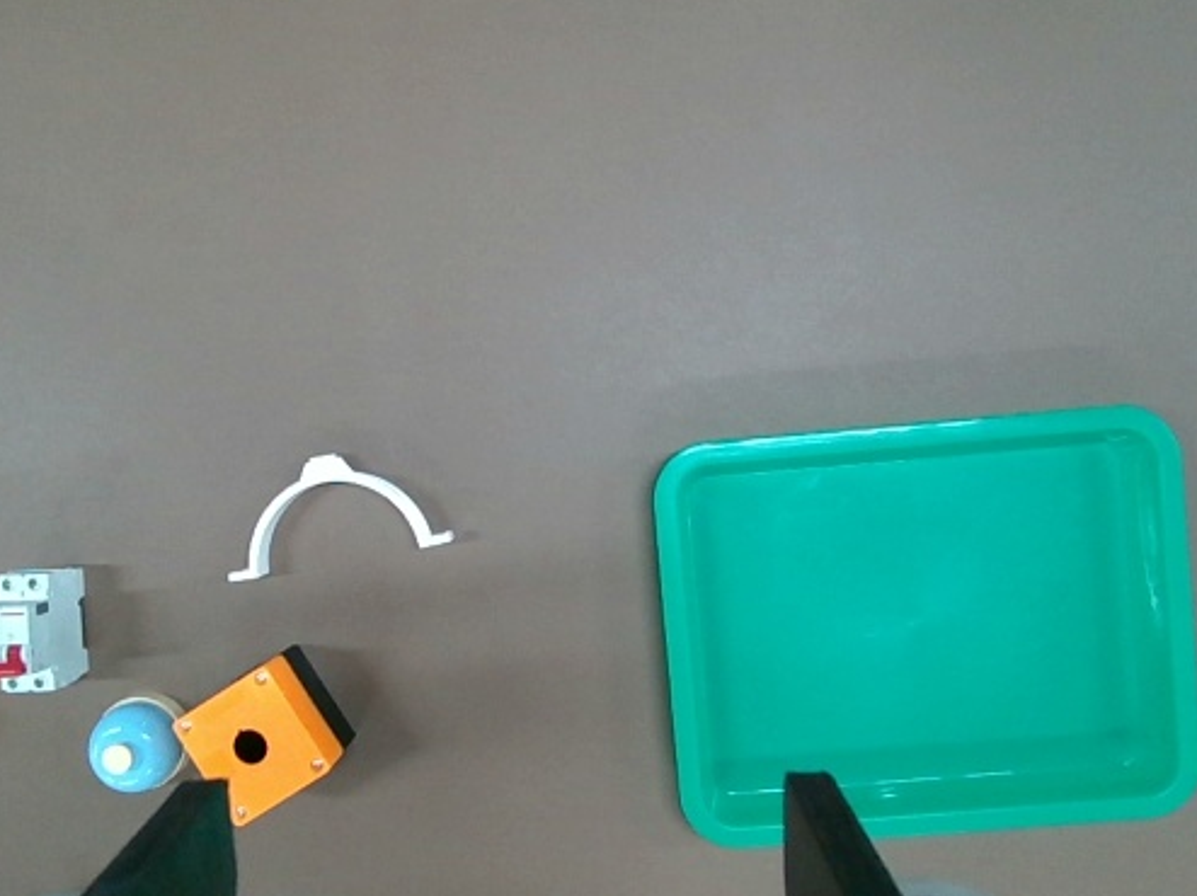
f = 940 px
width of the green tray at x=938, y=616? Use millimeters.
328
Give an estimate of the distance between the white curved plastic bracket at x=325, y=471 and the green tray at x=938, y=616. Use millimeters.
415
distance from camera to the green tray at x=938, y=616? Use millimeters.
616
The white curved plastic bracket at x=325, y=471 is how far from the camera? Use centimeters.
62.0
